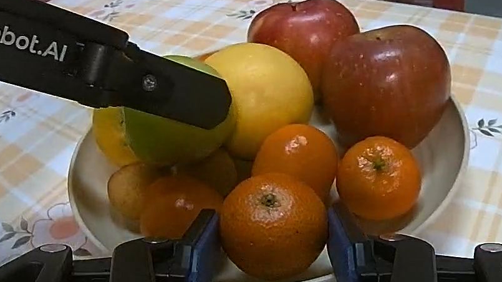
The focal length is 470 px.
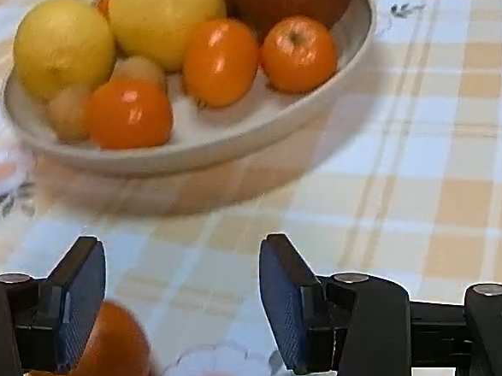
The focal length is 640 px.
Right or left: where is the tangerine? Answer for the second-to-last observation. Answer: right
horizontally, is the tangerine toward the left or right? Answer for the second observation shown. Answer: left
